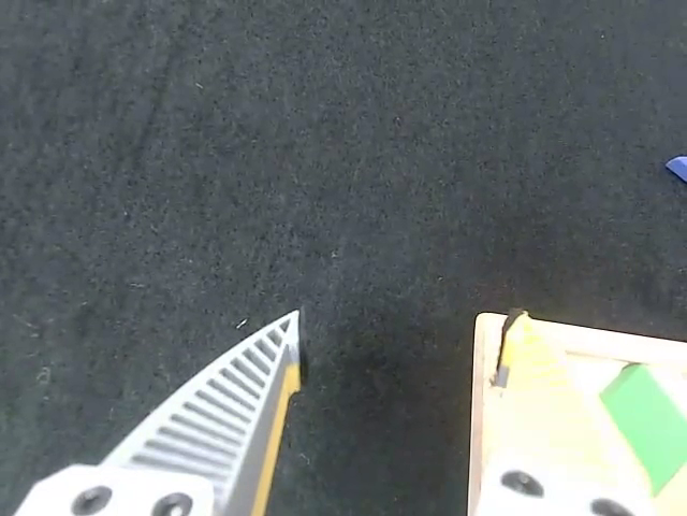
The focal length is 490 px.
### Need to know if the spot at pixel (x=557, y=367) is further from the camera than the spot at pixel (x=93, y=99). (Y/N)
N

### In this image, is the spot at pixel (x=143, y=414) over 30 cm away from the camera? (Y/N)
N

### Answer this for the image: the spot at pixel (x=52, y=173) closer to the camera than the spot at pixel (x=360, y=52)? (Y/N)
Y

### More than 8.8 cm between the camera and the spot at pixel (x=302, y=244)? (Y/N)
Y

